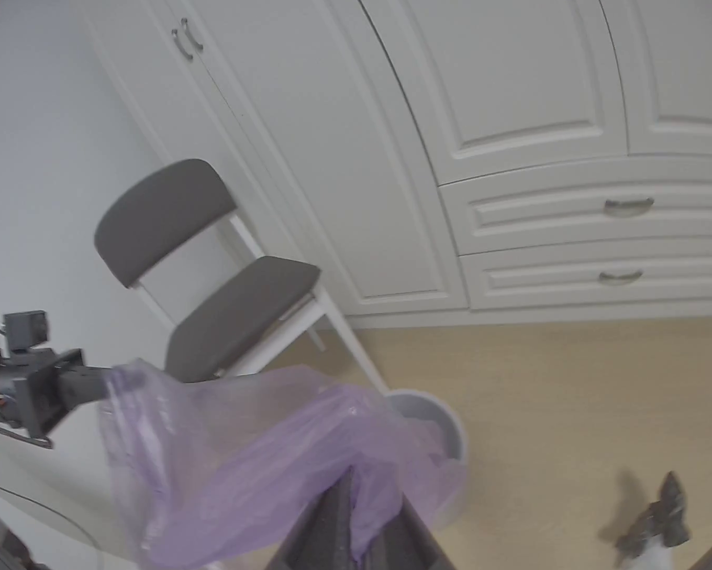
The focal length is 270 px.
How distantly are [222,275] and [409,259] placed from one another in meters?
0.881

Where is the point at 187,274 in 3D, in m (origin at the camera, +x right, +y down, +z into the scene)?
(-0.712, -0.061, 1.042)

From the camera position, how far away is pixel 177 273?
39.70 inches

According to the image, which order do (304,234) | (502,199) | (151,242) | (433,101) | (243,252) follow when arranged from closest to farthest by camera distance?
(433,101) < (502,199) < (151,242) < (304,234) < (243,252)

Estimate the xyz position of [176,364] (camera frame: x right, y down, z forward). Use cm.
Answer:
(-35.6, 14.6, 45.9)

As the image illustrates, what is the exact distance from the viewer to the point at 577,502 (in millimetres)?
315

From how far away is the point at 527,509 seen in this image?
13.88 inches

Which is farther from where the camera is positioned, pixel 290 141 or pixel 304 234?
pixel 304 234

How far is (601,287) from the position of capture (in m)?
0.538

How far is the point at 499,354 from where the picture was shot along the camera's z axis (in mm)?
675

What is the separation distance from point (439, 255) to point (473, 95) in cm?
37.4

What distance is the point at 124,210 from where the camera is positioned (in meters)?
0.573

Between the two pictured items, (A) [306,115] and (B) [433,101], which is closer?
(B) [433,101]

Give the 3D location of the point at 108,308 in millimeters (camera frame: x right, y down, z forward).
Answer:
(-885, 50, 758)

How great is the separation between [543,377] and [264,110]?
36.79 inches

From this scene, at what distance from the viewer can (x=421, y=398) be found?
1.387 feet

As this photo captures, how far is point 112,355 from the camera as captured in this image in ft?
2.425

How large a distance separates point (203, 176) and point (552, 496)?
110.1cm

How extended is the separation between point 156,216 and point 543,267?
38.73 inches

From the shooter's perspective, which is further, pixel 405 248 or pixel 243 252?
pixel 243 252

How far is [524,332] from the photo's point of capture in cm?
69.4

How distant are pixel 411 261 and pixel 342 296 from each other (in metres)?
0.297

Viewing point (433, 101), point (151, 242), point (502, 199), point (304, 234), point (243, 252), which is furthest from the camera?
point (243, 252)
